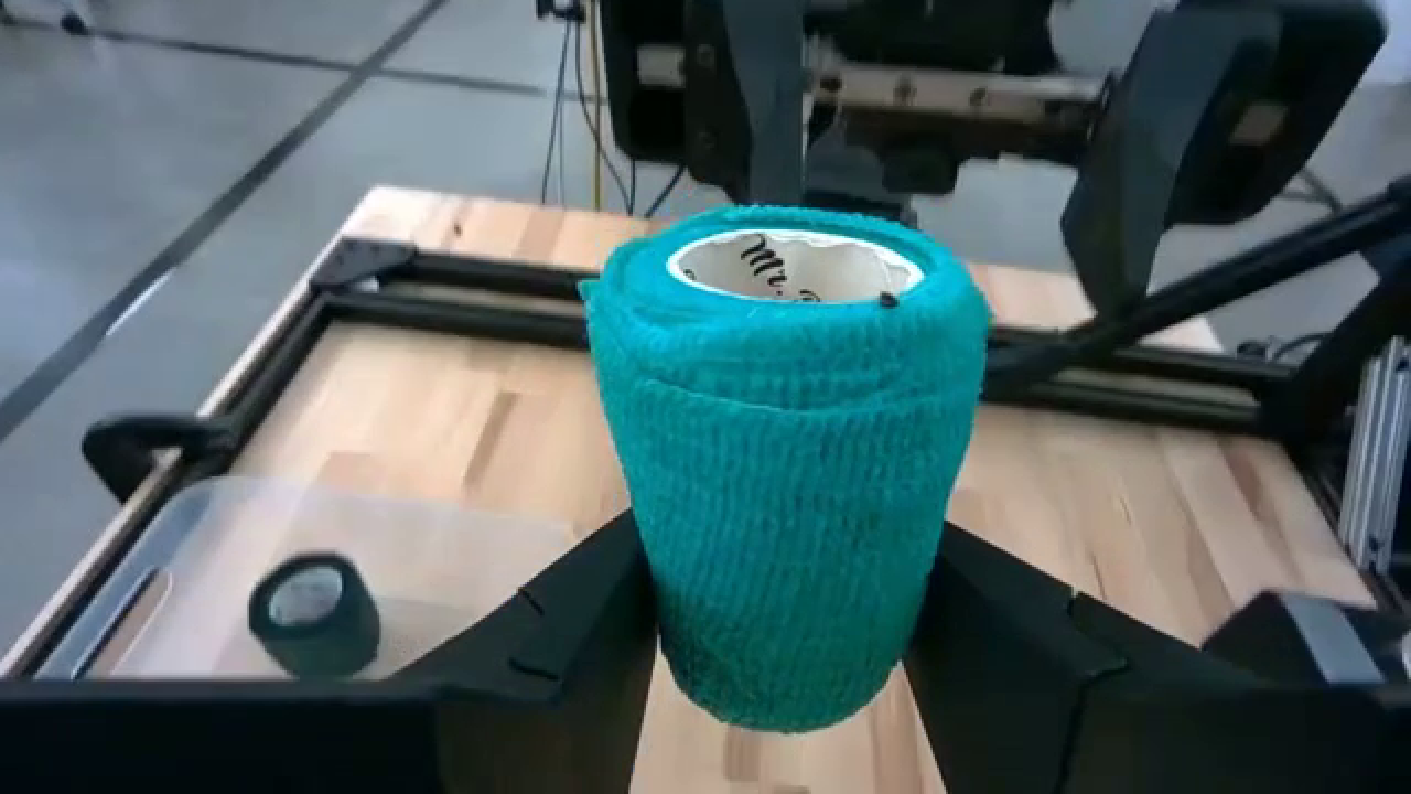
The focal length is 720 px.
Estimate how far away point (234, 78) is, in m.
2.434
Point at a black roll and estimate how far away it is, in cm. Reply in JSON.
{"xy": [309, 612], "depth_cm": 32.2}
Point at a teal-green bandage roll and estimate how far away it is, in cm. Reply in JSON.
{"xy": [788, 442], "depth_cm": 6.5}
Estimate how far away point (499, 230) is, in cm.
61.8
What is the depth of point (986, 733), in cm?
7.5
